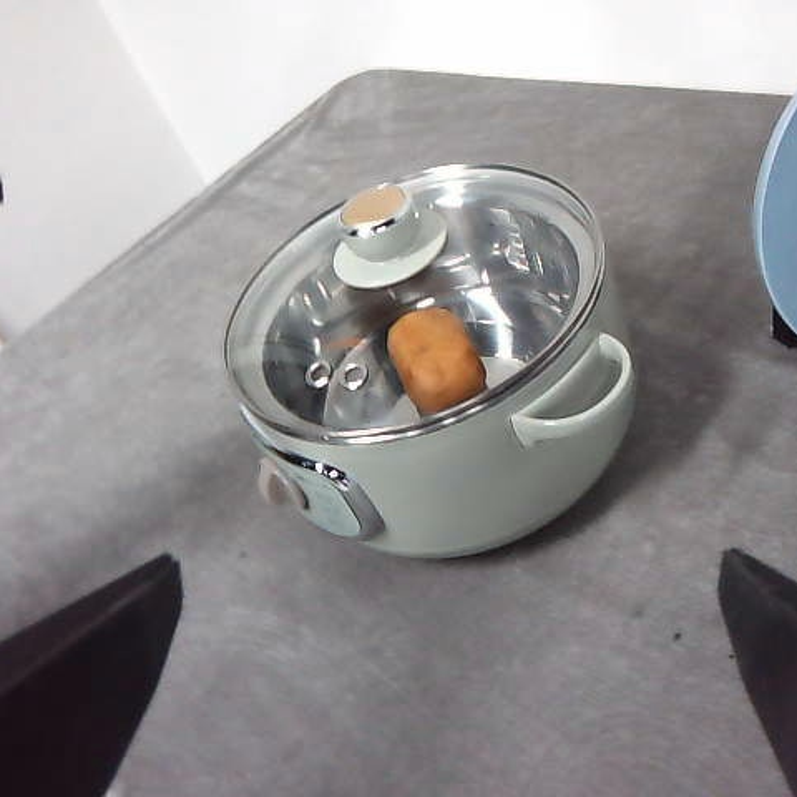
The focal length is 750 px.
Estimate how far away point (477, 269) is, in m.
0.54
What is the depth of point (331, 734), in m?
0.42
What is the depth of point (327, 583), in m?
0.49
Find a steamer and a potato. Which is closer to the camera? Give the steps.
Steamer: pixel (437, 415), depth ≈ 37.7 cm
Potato: pixel (437, 359), depth ≈ 46.8 cm
Depths: 37.7 < 46.8
Closer: steamer
